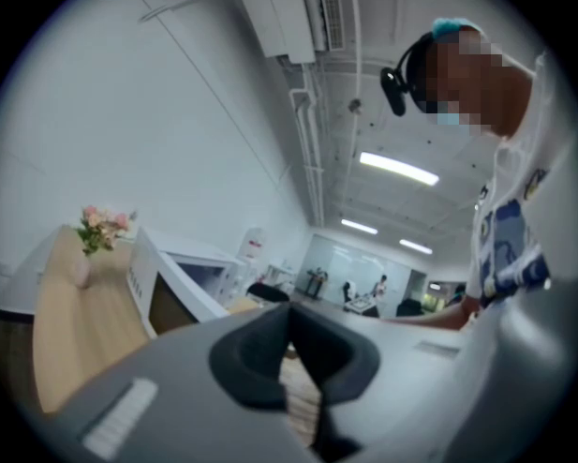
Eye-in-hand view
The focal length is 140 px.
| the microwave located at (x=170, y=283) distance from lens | 25 centimeters. |
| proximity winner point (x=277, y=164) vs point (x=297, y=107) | Point (x=297, y=107). |
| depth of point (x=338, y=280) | 485 centimeters. |
